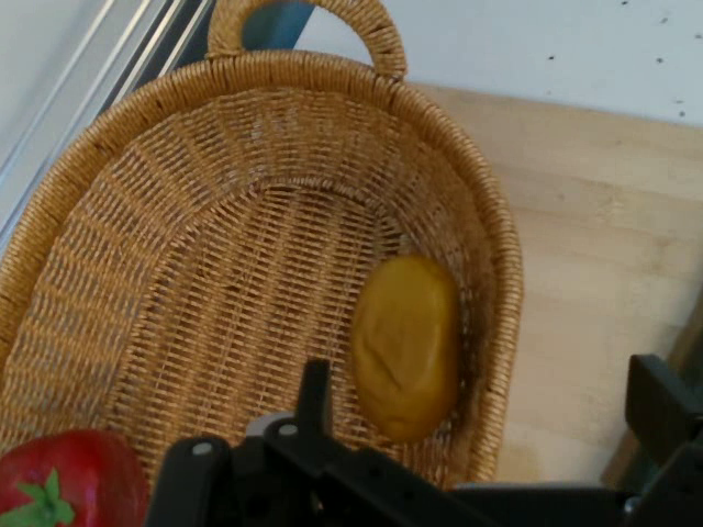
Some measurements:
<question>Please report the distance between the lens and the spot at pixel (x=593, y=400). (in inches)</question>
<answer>I'd estimate 14.0 in.</answer>
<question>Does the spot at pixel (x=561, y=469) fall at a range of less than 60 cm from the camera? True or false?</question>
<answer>True</answer>
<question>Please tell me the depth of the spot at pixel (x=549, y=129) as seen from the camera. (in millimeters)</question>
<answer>412 mm or so.</answer>
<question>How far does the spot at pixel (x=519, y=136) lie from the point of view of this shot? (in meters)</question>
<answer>Maybe 0.414 m.</answer>
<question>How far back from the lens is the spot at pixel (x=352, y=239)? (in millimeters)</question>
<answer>It's 393 mm away.</answer>
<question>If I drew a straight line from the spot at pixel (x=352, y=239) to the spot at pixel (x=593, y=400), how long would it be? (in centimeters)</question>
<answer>About 15.9 cm apart.</answer>
